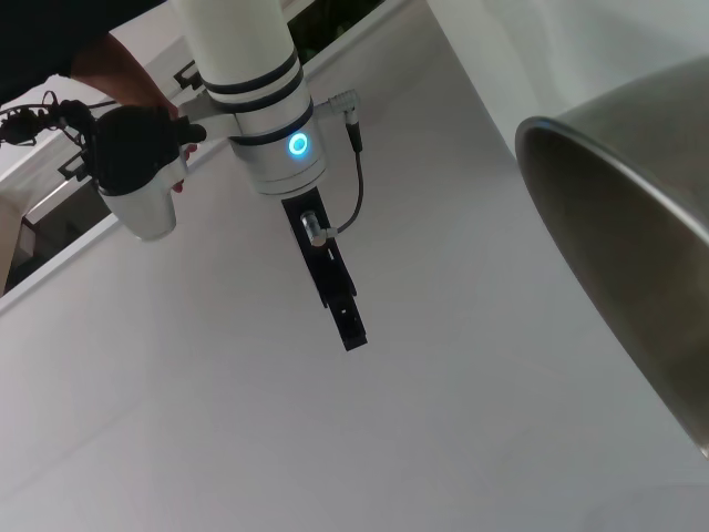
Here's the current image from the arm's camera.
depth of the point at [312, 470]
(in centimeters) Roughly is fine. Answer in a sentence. Relative to the camera, the point at [312, 470] sits at a depth of 57 centimetres.
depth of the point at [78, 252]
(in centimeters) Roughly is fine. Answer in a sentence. Relative to the camera, the point at [78, 252] sits at a depth of 78 centimetres.
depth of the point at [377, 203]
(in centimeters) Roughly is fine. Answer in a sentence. Relative to the camera, the point at [377, 203] sits at a depth of 65 centimetres.
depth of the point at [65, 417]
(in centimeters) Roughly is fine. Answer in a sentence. Relative to the camera, the point at [65, 417] sits at a depth of 69 centimetres.
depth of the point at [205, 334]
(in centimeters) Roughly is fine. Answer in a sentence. Relative to the camera, the point at [205, 334] sits at a depth of 66 centimetres.
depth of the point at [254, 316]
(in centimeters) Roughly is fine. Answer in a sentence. Relative to the camera, the point at [254, 316] sits at a depth of 65 centimetres.
